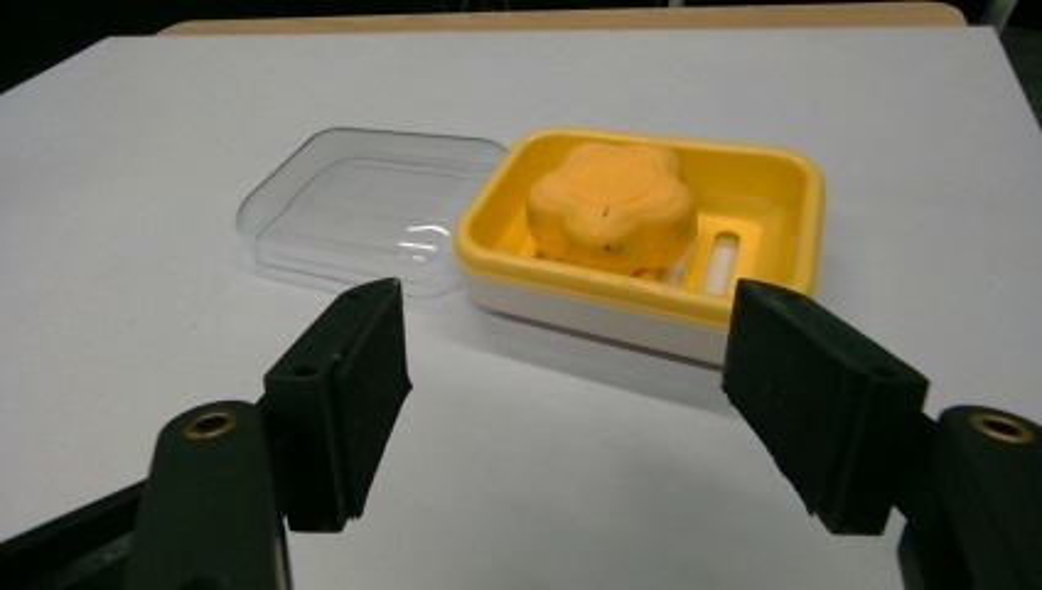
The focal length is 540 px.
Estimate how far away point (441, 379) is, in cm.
20.5
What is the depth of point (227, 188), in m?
0.326
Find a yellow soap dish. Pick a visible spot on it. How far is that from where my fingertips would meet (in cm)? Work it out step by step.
Where the fingertips would meet: at (561, 335), depth ≈ 11.2 cm
Yellow soap dish: at (770, 232), depth ≈ 21.7 cm
Forward = object depth - fingertip depth = 21.7 - 11.2 = 10.5 cm
Right of the fingertips ≈ 9.3 cm
Down from the fingertips ≈ -3.4 cm
Straight-line distance = sqrt(forward^2 + right^2 + down^2) = sqrt(10.5^2 + 9.3^2 + (-3.4)^2) = 14.4 cm
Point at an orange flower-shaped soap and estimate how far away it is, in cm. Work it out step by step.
Location: (613, 202)
Opposite edges: (526, 195), (697, 216)
Size in the image = sqrt((697 - 526)^2 + (216 - 195)^2) = 172 px
Physical size ≈ 6.3 cm
Distance from the camera = focal length * physical size / size in the image = 540 * 6.3 / 172 = 19.8 cm
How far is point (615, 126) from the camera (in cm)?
30.7
